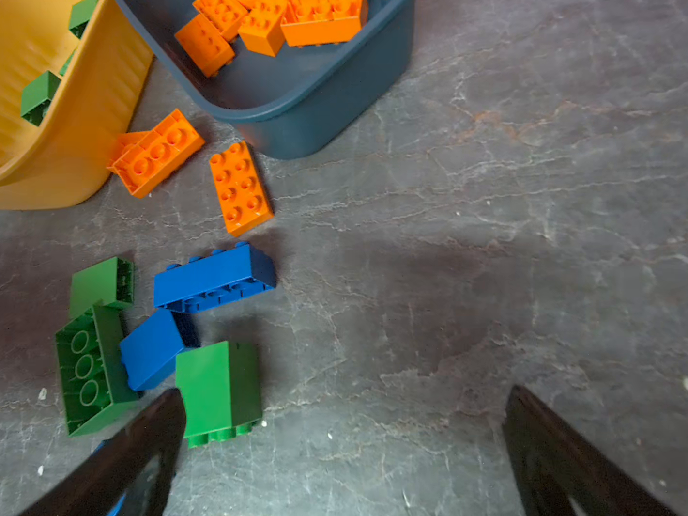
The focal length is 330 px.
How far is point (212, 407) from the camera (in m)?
0.16
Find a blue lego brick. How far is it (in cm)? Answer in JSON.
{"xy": [230, 276], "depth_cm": 18.5}
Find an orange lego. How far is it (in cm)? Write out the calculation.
Pixel: (246, 211)
Edges: (218, 196), (259, 181)
Apparent size = √((259 - 218)² + (196 - 181)²) = 44 px
Actual size ≈ 3.1 cm
Depth = focal length · actual size / apparent size = 330 · 3.1 / 44 = 23.2 cm
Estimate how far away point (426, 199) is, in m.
0.20
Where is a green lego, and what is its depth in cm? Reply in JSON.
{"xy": [217, 371], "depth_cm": 16.7}
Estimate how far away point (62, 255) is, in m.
0.27
